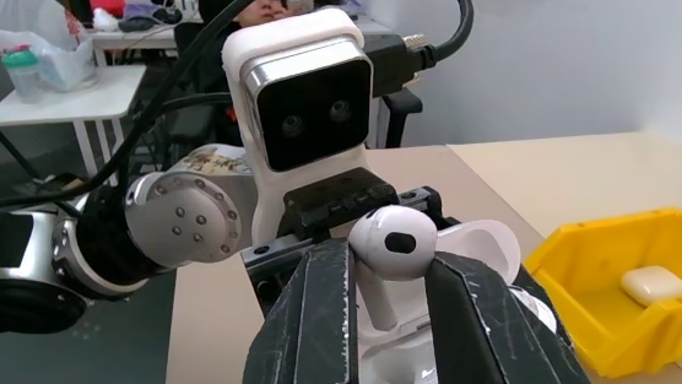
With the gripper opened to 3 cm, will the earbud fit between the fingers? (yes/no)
Yes.
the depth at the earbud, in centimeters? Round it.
10 cm.
